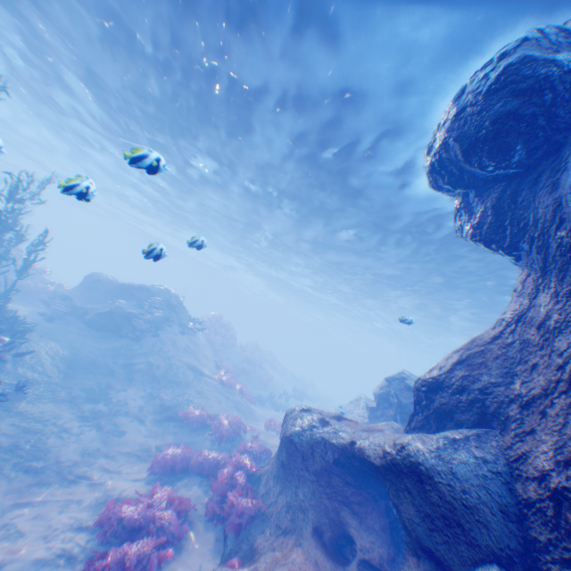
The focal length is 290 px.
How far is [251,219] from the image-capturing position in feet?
78.7

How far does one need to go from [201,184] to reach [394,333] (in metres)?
35.6

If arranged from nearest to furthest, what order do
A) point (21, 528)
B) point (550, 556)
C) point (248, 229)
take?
point (550, 556) → point (21, 528) → point (248, 229)

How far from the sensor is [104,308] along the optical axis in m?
16.9

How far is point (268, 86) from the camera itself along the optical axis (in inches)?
421

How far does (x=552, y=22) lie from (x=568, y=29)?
227cm

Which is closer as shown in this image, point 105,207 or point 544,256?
point 544,256

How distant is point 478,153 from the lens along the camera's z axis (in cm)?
524

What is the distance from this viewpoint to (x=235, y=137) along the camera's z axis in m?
14.5

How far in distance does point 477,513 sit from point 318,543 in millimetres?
4011

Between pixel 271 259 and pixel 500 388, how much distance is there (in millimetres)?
28887

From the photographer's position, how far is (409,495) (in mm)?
4996

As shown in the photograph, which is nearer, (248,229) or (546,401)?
(546,401)

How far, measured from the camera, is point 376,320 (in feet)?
134

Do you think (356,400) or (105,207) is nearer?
(356,400)

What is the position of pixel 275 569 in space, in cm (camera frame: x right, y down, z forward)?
(-20, 559, 562)

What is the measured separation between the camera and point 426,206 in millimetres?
13344

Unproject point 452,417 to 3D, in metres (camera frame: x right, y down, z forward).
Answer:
(3.43, 2.70, 5.86)

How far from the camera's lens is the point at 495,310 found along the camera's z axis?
20.9 m

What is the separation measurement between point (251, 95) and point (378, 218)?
8861mm

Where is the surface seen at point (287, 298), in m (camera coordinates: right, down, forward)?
(0.43, 2.49, 54.91)

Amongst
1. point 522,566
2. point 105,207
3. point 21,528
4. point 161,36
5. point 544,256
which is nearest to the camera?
point 522,566

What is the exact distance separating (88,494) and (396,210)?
53.0ft
